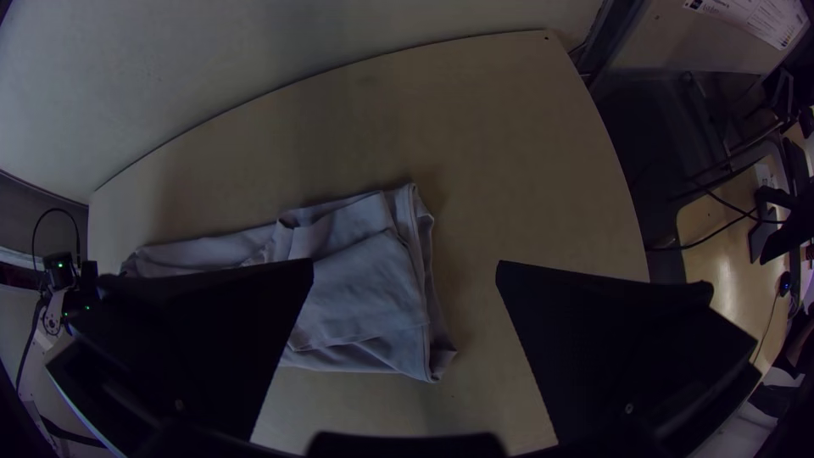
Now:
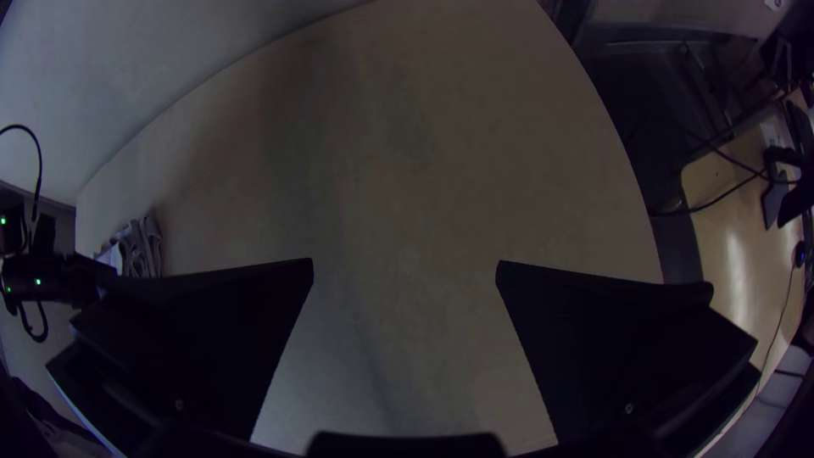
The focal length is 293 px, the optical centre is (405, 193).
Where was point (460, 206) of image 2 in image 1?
[502, 249]
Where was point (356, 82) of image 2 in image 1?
[413, 129]
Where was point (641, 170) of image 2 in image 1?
[641, 209]
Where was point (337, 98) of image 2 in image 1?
[396, 143]
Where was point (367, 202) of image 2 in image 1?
[425, 242]
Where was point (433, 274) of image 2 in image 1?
[478, 303]
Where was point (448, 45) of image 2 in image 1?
[495, 101]
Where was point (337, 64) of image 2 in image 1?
[394, 107]
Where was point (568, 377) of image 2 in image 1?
on the gripper
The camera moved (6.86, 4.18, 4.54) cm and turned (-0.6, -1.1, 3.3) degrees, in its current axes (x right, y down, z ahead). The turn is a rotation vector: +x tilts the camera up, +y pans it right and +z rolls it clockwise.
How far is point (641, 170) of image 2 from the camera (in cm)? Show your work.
Match in image 1: (641, 209)
Lens distortion: too large to triangulate
Depth ≈ 41.4 cm
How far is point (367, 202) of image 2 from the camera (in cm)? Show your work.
Match in image 1: (425, 242)
Lens distortion: small
With the camera's turn undone = (425, 242) rotated by (0.6, 1.1, -3.3) degrees = (433, 238)
Shift in x = 433 − 367 = 66 px
Pixels from centre = 433 − 405 = 28 px
Depth = (focal length × move right − pixels from centre × move ahead) / shift = (293 × 6.86 − 28 × 4.54) / 66 = (2009.98 − 127.12) / 66 = 1882.86 / 66 = 28.5 cm
